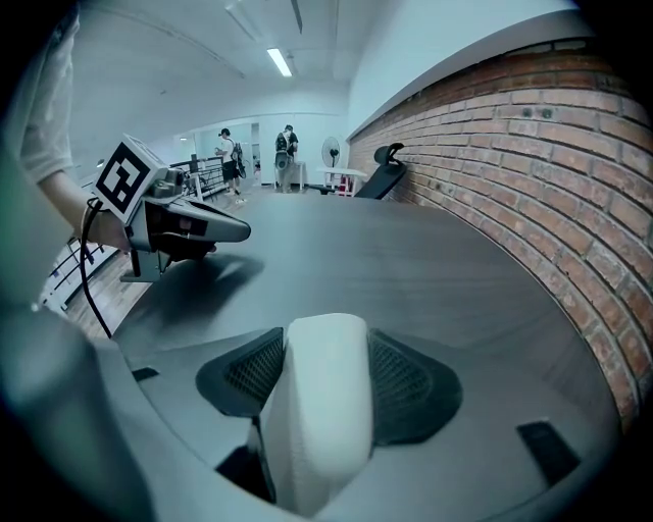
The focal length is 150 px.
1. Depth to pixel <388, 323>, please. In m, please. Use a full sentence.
Seen from the camera, pixel <388, 323> lies at a depth of 0.144 m.
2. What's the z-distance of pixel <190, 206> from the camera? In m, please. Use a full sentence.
The distance from the camera to pixel <190, 206> is 0.143 m.
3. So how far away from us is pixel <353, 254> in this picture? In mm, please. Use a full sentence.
In camera coordinates, pixel <353, 254> has a depth of 247 mm.
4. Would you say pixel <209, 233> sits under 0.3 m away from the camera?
yes
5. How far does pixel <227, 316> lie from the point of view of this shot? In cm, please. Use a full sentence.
From where the picture was taken, pixel <227, 316> is about 13.8 cm away.
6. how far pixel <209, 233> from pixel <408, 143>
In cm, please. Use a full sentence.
The distance separating pixel <209, 233> and pixel <408, 143> is roughly 130.6 cm.
